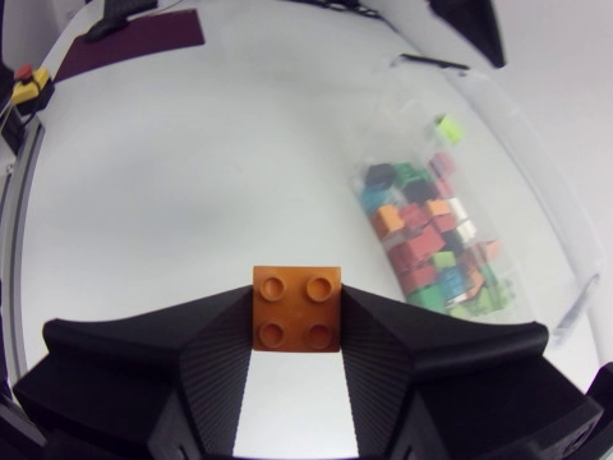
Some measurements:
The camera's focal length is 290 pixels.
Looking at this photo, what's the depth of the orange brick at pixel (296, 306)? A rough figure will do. Estimated at 10 centimetres.
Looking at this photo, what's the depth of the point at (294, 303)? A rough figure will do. Estimated at 10 centimetres.
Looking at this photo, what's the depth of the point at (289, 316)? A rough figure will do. Estimated at 9 centimetres.
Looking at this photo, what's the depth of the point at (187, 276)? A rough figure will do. Estimated at 28 centimetres.
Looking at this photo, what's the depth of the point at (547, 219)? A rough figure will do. Estimated at 45 centimetres.
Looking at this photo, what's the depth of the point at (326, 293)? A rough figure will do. Estimated at 10 centimetres.
